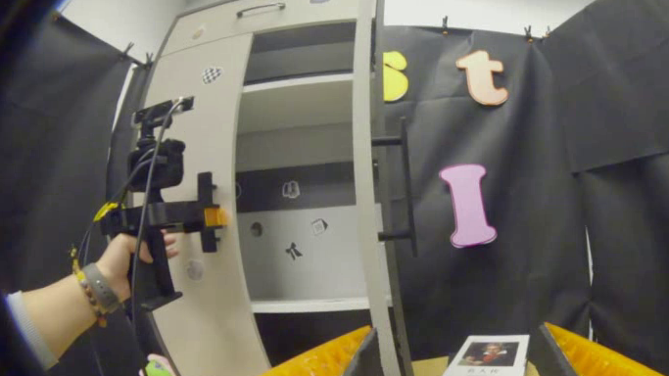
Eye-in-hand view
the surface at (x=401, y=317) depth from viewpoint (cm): 48.3
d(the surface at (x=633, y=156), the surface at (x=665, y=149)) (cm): 13.1
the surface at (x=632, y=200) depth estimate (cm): 62.6
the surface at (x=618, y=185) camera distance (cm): 68.7
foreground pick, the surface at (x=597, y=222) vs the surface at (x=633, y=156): surface at (x=633, y=156)
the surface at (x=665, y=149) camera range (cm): 47.7
